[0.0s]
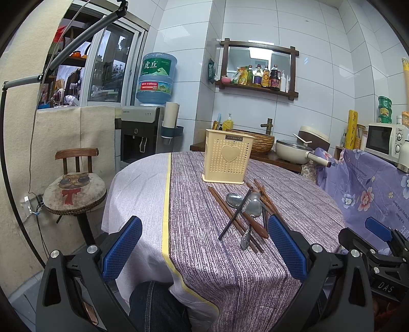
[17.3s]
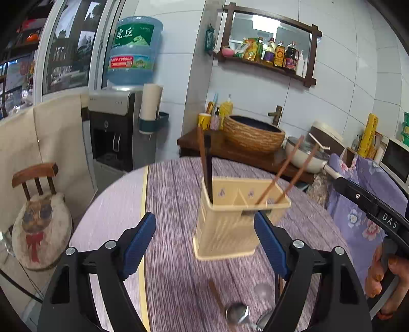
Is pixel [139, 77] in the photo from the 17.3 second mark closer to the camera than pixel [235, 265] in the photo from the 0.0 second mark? No
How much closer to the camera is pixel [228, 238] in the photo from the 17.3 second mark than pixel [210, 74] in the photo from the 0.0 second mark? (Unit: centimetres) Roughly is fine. 83 centimeters
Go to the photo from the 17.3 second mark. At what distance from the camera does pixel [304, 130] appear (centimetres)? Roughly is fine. Approx. 101 centimeters
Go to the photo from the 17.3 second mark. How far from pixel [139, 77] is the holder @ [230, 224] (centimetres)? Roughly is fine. Approx. 77 centimeters
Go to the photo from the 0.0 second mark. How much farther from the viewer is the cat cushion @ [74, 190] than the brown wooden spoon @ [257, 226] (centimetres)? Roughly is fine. Approx. 21 centimeters
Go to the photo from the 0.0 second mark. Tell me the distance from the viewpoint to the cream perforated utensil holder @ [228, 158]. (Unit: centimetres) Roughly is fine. Approx. 46 centimeters
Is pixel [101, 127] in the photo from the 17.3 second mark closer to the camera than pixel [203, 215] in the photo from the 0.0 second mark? No
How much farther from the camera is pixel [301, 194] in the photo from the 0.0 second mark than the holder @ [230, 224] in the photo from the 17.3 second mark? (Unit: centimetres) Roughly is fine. 23 centimeters
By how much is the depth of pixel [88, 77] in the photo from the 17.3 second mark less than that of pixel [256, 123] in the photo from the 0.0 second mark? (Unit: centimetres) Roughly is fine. 76 centimeters
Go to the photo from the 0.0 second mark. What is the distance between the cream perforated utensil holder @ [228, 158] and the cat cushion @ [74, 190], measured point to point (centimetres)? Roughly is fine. Approx. 60 centimeters
